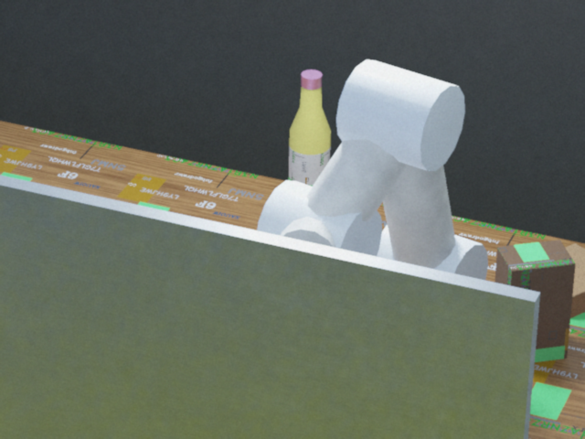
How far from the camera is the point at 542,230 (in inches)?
159.85

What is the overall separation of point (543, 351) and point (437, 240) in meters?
0.31

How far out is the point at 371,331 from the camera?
271.2 centimetres

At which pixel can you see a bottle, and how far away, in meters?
[309, 133], 3.593 meters

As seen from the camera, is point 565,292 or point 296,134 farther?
point 296,134

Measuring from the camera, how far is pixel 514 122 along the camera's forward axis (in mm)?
3982

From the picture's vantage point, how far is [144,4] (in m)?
4.13

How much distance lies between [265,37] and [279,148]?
20.6 centimetres

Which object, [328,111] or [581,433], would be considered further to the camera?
[328,111]

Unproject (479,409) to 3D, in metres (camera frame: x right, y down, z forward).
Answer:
(0.204, 0.207, 2.710)

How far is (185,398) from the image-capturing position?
2855mm

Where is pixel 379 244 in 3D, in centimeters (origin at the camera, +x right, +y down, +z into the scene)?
(10.9, 3.1, 310.6)

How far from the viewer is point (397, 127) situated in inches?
116.68

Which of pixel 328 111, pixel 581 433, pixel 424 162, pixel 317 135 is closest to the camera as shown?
pixel 424 162

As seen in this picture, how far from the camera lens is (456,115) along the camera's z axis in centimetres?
301.5

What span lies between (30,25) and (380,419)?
1664 mm

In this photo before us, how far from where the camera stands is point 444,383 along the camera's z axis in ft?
8.89

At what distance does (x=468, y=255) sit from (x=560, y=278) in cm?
18.6
